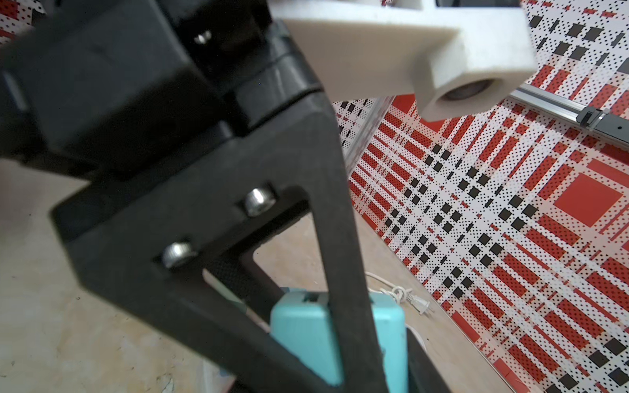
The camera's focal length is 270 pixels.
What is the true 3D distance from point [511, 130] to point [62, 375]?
approximately 76.8cm

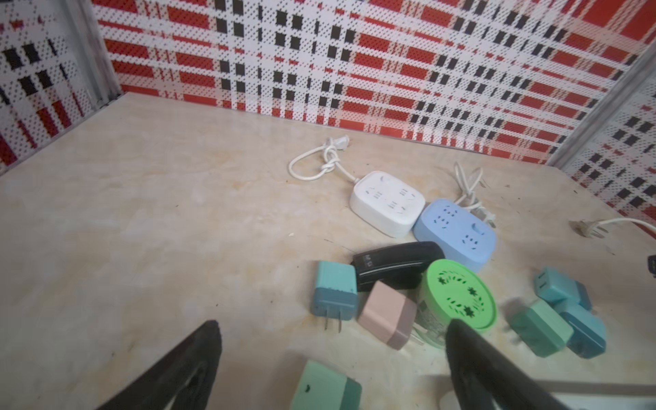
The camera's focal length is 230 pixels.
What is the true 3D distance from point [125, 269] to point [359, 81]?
approximately 53.2cm

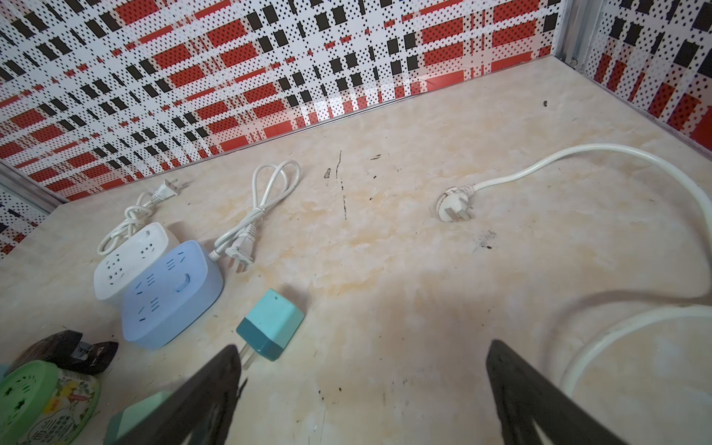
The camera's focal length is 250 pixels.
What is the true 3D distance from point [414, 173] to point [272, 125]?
approximately 38.3cm

